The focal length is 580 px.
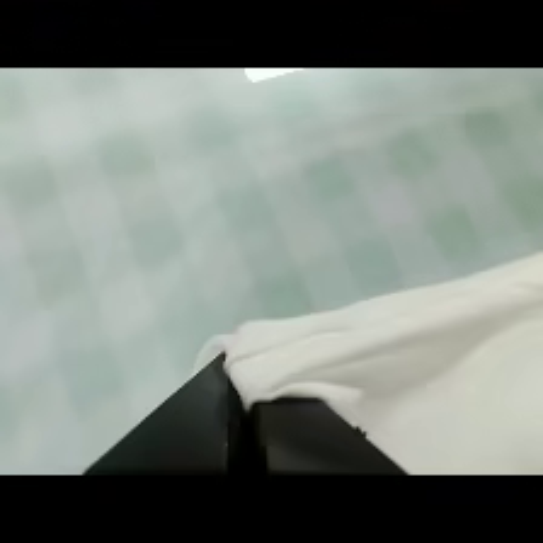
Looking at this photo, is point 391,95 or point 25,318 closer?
point 25,318

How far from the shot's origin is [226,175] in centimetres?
47.0

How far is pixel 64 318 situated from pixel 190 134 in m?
0.181

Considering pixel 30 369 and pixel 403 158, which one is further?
pixel 403 158

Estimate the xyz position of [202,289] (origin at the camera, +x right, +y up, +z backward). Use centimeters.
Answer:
(-3.8, -0.6, -43.7)

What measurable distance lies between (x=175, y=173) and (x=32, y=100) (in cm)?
13.3

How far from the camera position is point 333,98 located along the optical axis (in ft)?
1.652

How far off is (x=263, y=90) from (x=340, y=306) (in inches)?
7.91

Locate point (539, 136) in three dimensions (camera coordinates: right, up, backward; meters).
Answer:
(0.248, 0.125, -0.505)

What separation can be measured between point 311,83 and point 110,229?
21.6cm

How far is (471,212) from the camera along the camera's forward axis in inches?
18.77

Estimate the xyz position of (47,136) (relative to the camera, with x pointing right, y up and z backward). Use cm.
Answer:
(-16.5, 11.6, -46.6)

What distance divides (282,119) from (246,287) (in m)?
0.153

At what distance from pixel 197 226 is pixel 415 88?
23.4 cm

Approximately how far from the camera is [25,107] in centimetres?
47.3

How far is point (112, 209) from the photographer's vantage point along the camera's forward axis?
17.76 inches

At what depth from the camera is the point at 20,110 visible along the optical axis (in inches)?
18.57

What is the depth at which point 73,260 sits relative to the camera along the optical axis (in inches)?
17.10

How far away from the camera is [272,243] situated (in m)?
0.455

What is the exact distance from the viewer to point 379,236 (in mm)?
463
